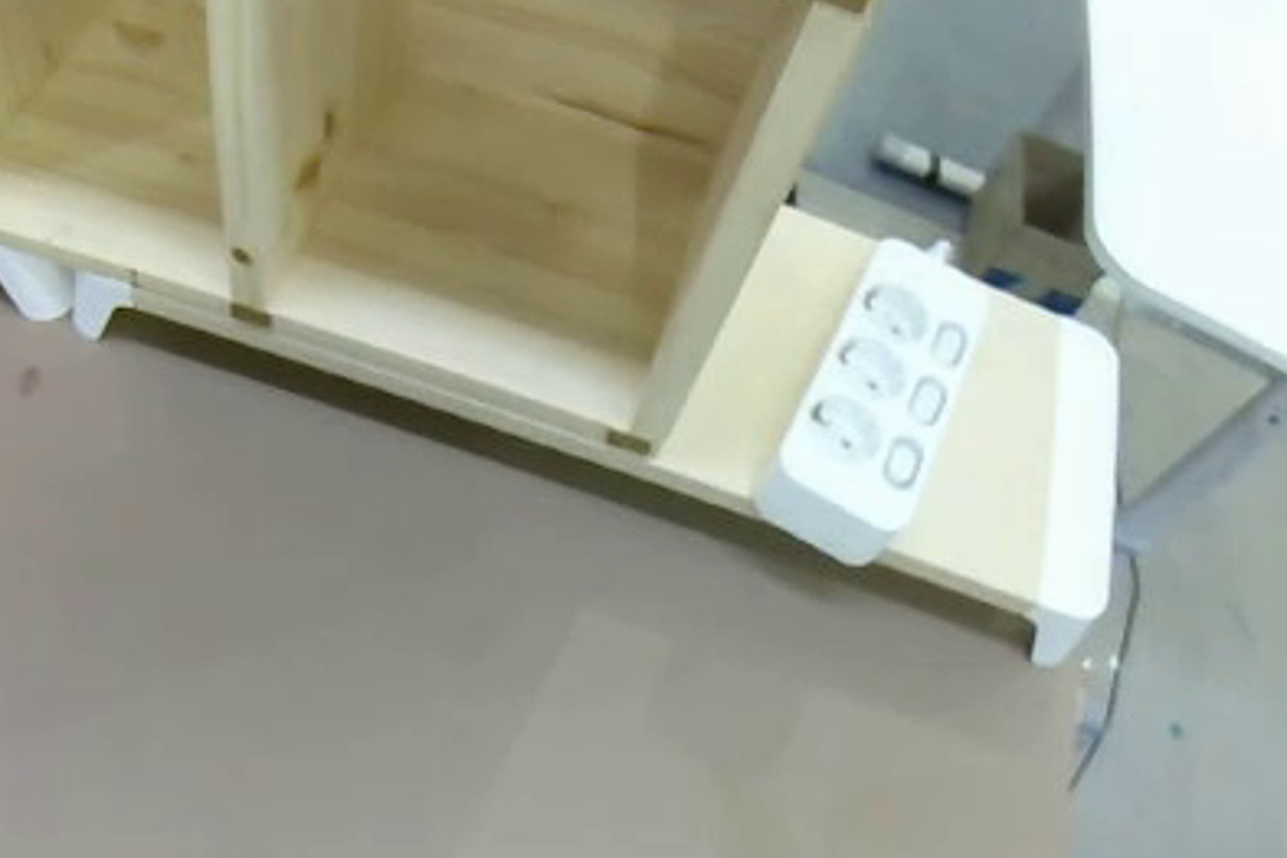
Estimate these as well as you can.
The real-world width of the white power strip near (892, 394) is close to 3 inches.
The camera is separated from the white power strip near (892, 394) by 22 inches.
